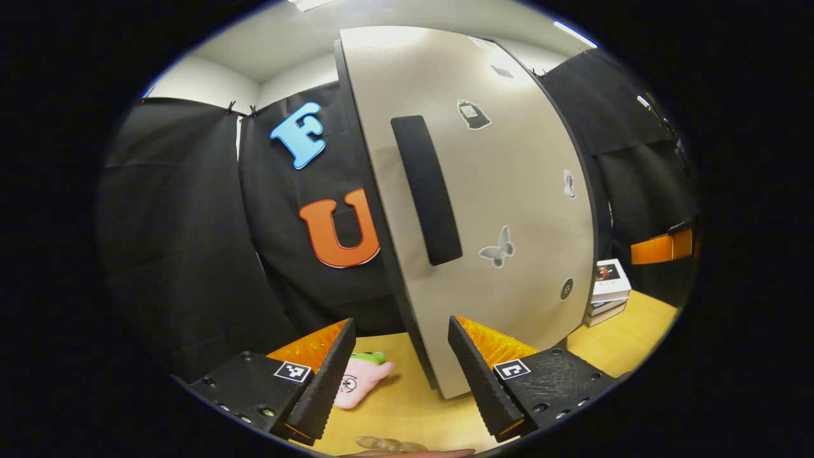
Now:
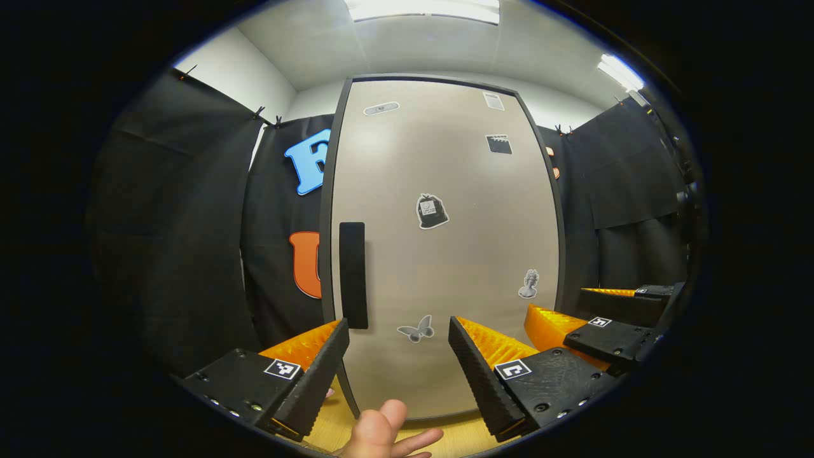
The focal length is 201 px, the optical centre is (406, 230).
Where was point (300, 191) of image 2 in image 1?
[297, 165]
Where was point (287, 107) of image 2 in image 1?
[256, 97]
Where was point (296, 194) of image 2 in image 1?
[293, 170]
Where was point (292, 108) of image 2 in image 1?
[262, 97]
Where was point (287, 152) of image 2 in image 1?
[273, 134]
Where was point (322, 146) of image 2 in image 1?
[308, 119]
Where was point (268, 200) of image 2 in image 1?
[266, 184]
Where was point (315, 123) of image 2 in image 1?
[293, 101]
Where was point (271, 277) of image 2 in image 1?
[292, 260]
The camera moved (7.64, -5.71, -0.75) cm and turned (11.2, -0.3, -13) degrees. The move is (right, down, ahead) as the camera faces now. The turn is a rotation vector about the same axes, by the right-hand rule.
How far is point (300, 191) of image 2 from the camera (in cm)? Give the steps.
Same point in image 1: (297, 165)
Lens distortion: too large to triangulate
Depth ≈ 75.1 cm
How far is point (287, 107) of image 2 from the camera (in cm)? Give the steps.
Same point in image 1: (256, 97)
Lens distortion: too large to triangulate
Depth ≈ 131.6 cm
